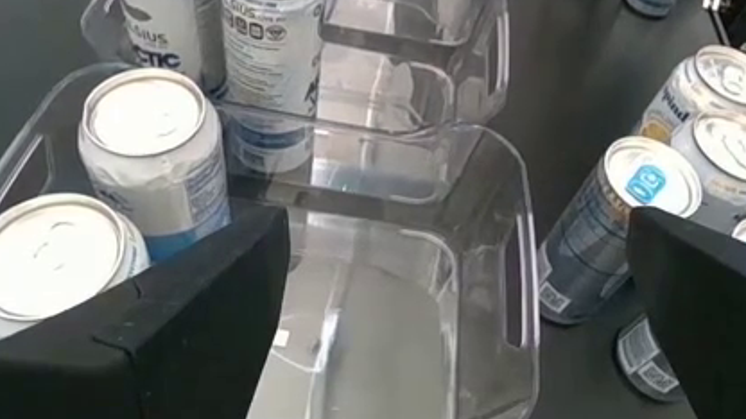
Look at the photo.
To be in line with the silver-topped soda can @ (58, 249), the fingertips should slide 148 millimetres left.
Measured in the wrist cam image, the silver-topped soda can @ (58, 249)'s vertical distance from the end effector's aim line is 63 millimetres down.
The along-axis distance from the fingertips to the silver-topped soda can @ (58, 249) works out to 96 millimetres.
